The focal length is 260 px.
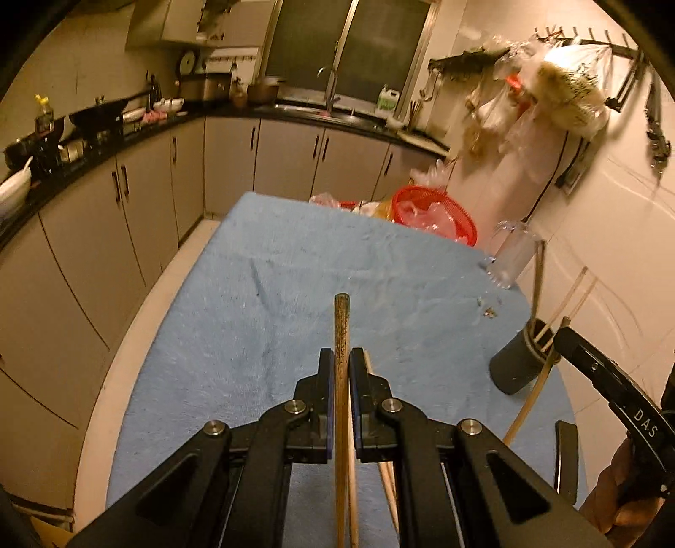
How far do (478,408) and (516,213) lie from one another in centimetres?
72.6

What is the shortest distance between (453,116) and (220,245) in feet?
4.92

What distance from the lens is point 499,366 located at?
1.035 feet

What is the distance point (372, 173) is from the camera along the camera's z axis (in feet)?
4.52

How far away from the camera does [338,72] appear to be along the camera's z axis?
1409mm

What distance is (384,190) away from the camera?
1.45 m

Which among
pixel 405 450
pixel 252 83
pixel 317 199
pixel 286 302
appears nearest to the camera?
pixel 405 450

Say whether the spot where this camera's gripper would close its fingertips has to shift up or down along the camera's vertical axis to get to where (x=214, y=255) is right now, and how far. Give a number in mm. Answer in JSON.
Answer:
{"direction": "up", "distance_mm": 86}

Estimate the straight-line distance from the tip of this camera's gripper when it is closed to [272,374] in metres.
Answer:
0.16

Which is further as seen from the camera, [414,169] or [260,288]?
[414,169]

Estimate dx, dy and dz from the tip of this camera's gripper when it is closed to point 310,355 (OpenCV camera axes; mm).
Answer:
(-29, 43, 164)

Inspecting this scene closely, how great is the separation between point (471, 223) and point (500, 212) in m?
0.13

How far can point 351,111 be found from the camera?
149.1cm

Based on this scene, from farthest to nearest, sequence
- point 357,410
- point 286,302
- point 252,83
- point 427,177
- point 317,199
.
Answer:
point 252,83, point 427,177, point 317,199, point 286,302, point 357,410

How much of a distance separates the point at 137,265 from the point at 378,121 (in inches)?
67.48

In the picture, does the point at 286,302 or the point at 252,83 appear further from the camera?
the point at 252,83

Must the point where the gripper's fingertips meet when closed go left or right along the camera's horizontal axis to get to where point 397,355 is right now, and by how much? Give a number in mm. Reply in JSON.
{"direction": "right", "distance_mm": 80}

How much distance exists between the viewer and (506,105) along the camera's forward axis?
24.73 inches

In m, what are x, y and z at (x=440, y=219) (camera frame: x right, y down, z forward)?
(0.340, -0.225, 0.771)

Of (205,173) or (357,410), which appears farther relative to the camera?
(205,173)

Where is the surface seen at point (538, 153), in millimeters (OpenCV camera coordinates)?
(586, -392, 496)

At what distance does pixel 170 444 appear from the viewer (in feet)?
0.58

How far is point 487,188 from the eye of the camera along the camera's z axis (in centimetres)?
88.0

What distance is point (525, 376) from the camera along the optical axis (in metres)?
0.28

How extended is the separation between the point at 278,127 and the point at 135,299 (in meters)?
1.15

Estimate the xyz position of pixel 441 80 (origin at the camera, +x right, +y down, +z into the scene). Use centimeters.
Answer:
(72.9, -144.6, 124.6)

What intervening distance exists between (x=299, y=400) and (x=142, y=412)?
9.05 inches
